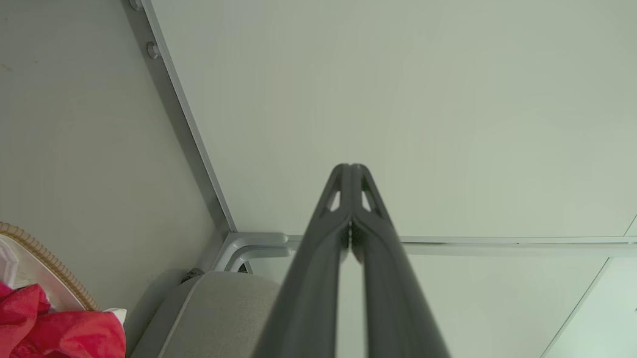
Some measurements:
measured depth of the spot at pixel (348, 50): 566 mm
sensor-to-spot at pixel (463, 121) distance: 615 mm
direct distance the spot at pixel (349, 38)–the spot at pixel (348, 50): 24 mm
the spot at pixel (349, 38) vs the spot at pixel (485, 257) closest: the spot at pixel (349, 38)
